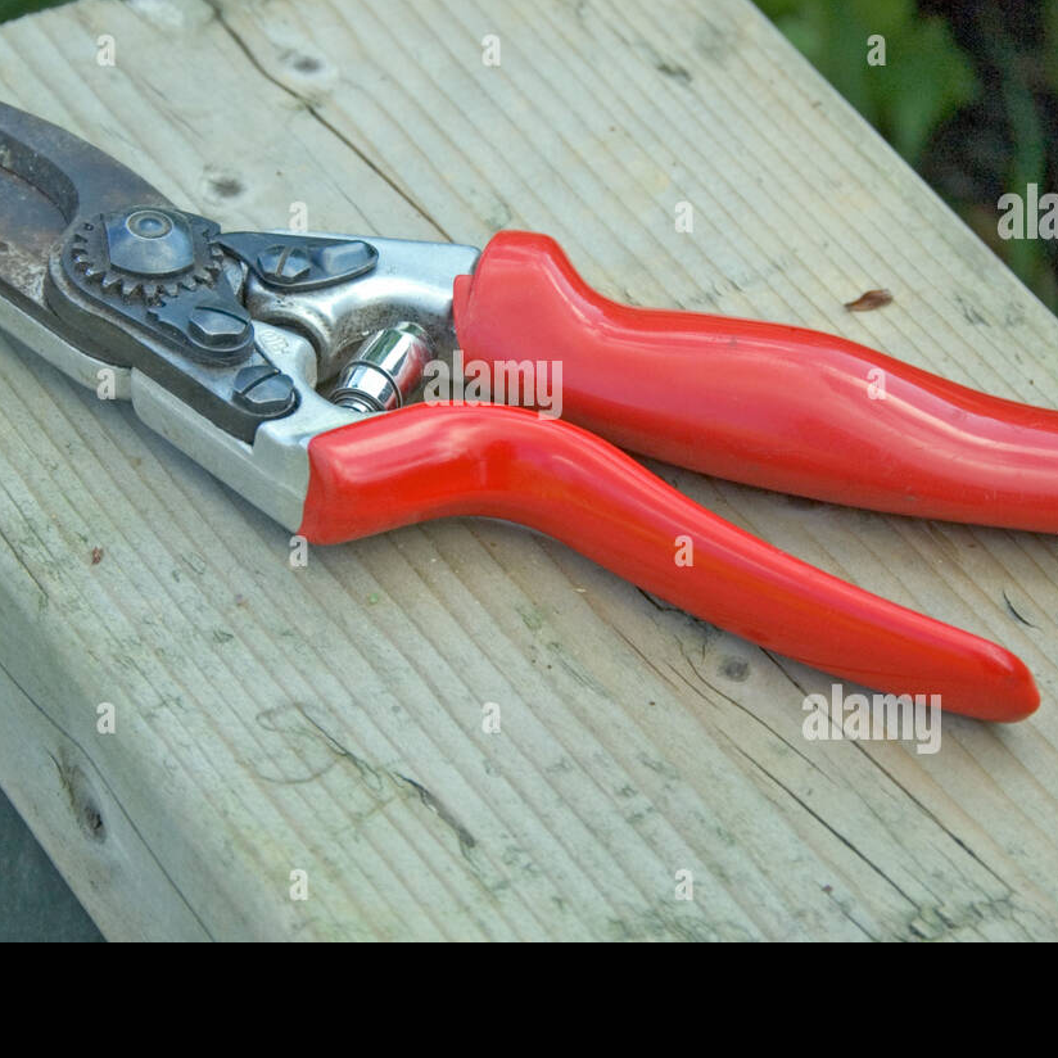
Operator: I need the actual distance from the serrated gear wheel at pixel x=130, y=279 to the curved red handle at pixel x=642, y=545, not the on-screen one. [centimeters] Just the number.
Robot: 8.5
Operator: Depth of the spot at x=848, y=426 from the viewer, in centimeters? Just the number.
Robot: 40.5
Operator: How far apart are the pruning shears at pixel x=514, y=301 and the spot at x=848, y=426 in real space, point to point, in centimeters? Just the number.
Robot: 5.3
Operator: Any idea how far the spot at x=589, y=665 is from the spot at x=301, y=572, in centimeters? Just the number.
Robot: 4.4
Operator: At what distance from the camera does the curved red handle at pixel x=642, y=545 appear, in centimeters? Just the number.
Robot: 39.7
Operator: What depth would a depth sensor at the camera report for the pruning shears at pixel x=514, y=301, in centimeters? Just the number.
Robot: 41.7
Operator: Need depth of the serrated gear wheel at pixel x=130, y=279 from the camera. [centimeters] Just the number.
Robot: 41.1
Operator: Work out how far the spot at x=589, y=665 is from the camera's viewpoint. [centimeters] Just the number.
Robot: 39.5
